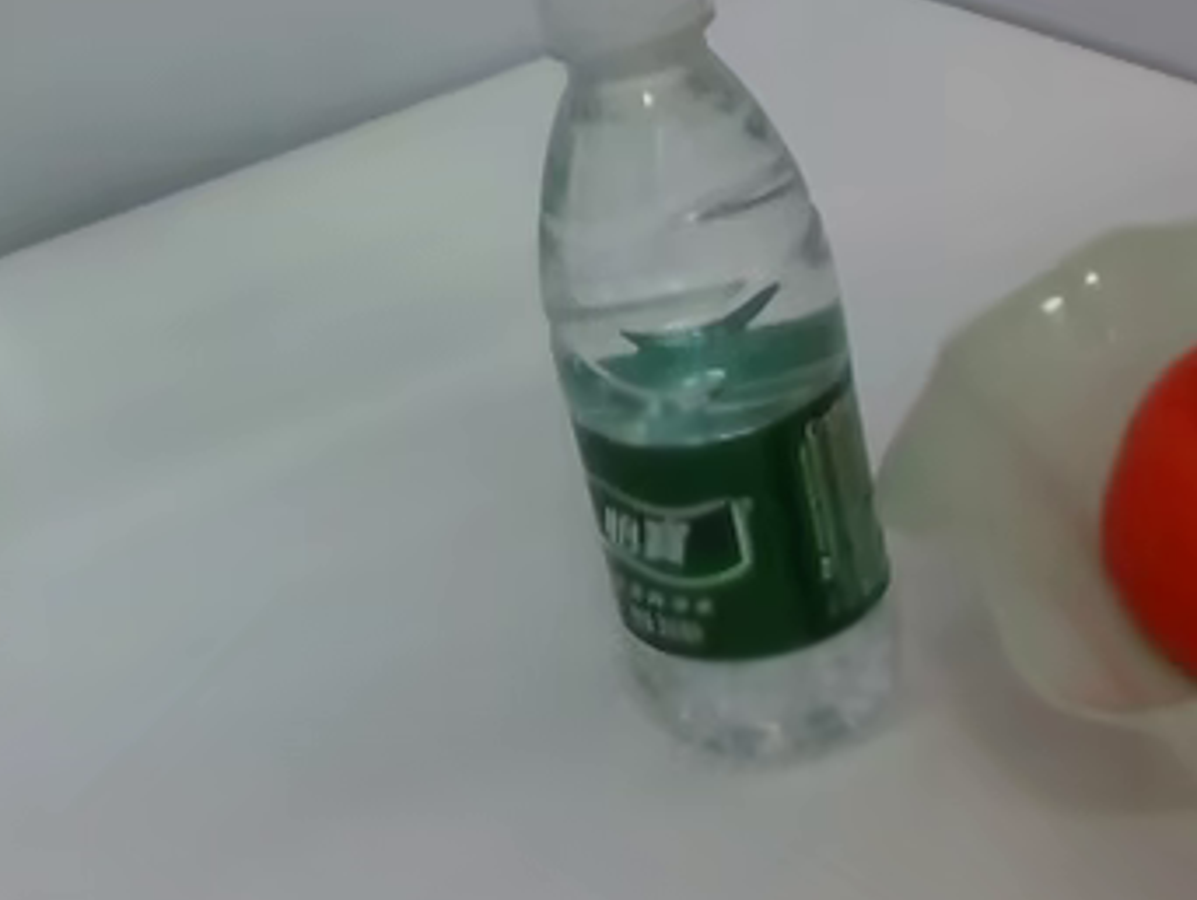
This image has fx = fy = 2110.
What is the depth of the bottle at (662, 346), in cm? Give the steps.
Actual size ~ 5.8 cm
Edge pixels: (557, 369), (841, 309)
Size in the image = sqrt((841 - 557)**2 + (369 - 309)**2) = 290 px
Depth = focal length * actual size / size in the image = 2110 * 5.8 / 290 = 42.2 cm
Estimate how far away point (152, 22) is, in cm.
88.0
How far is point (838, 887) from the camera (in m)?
0.421
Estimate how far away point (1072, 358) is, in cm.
48.3
